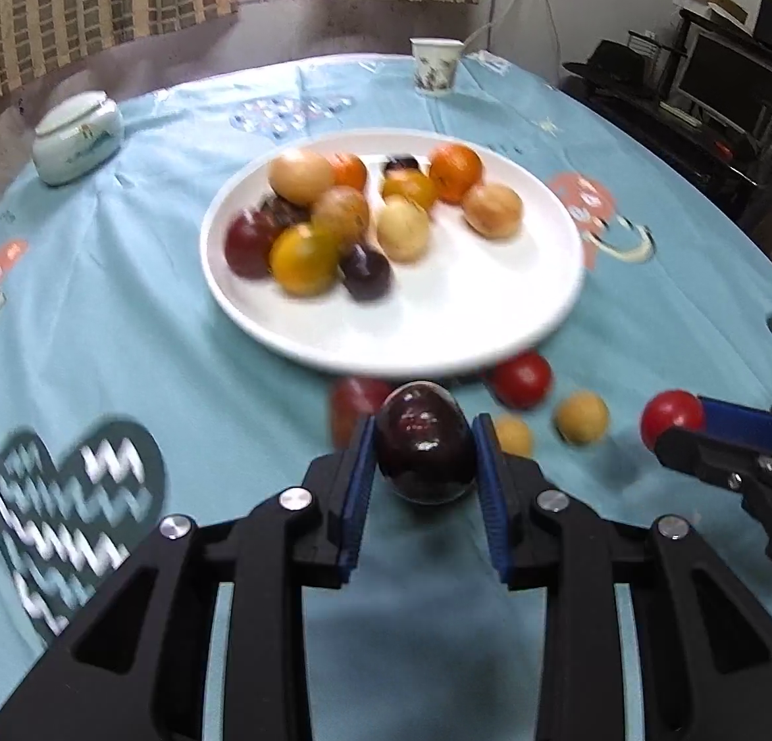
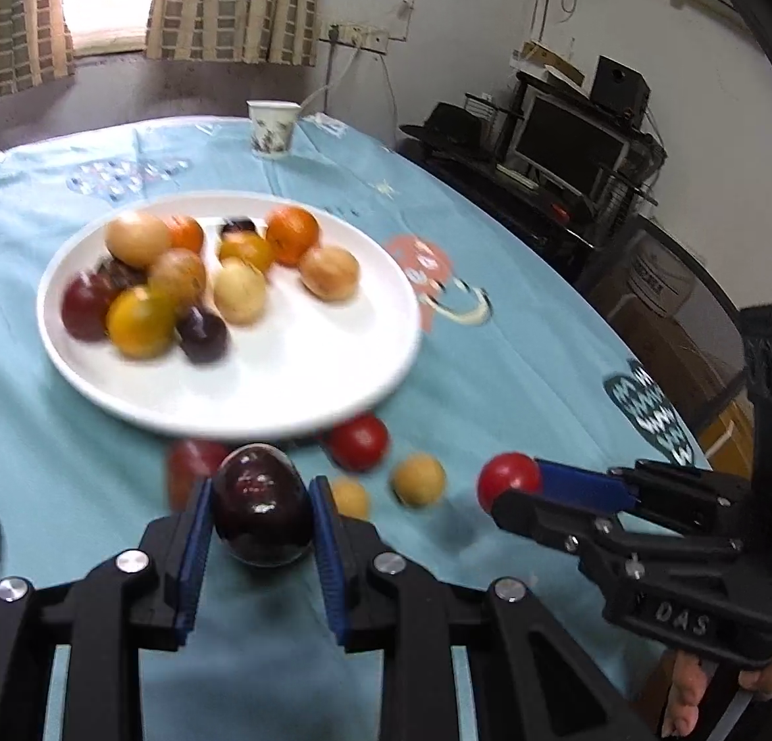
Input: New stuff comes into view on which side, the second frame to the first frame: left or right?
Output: Left
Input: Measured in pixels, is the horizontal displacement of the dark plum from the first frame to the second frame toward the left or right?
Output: Left
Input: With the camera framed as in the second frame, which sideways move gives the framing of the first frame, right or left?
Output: Left
